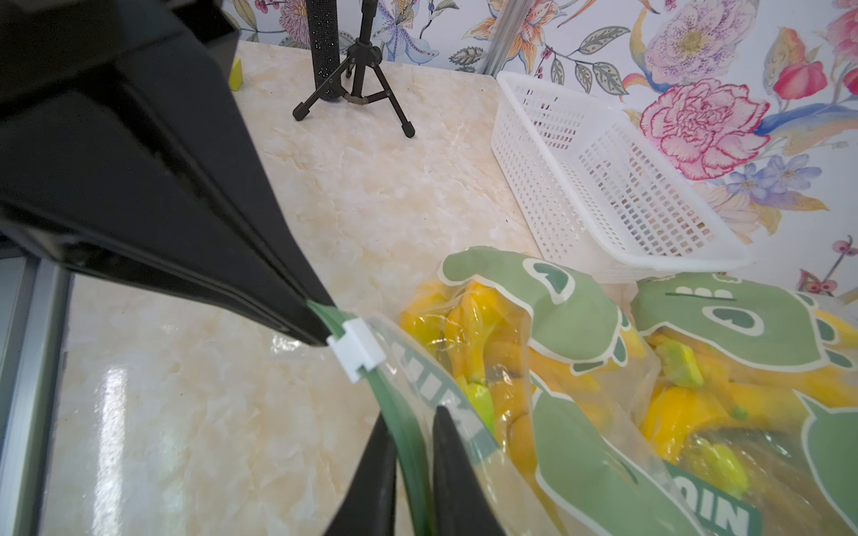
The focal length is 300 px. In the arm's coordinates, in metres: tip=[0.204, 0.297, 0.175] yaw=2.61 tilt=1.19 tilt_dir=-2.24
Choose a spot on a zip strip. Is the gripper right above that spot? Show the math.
Zip strip: at (389, 395)
Where the gripper would land: (421, 427)
Gap right in the picture ≈ -0.015 m
Gap up in the picture ≈ 0.003 m
Picture right, in the arm's axes = (cos(yaw), sin(yaw)) = (cos(2.61), sin(2.61)) = (-0.862, 0.507)
Picture up, in the arm's axes = (-sin(yaw), cos(yaw)) = (-0.507, -0.862)
Move = gap right × picture right + gap up × picture up = -0.015 × (-0.862, 0.507) + 0.003 × (-0.507, -0.862) = (0.011, -0.010) m
Goal = tip + move = (0.204, 0.297) + (0.011, -0.010) = (0.215, 0.287) m
Distance to move = √(0.011² + (-0.010)²) = 0.015 m
Lined up (within 0.02 m)? 0.015 < 0.02, so yes
